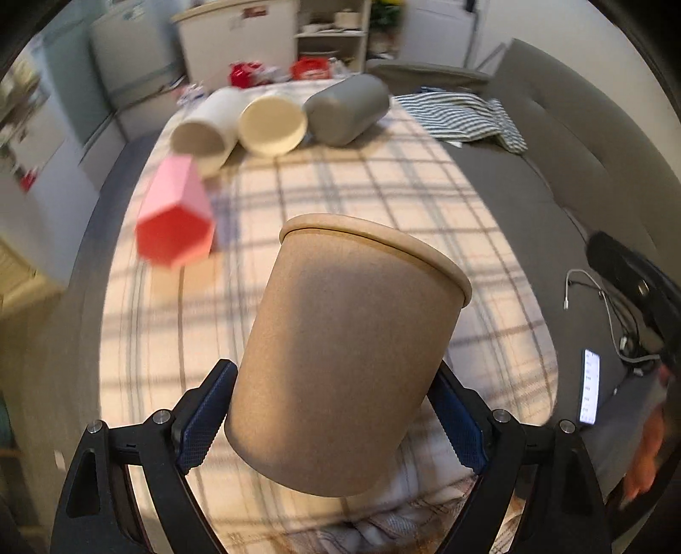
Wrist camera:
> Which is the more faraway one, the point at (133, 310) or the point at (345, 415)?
The point at (133, 310)
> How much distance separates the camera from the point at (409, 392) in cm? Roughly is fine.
Roughly 8 cm
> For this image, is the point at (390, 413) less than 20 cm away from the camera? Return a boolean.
True
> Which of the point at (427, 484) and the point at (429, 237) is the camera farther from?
The point at (429, 237)
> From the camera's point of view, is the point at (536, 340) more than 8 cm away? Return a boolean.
True
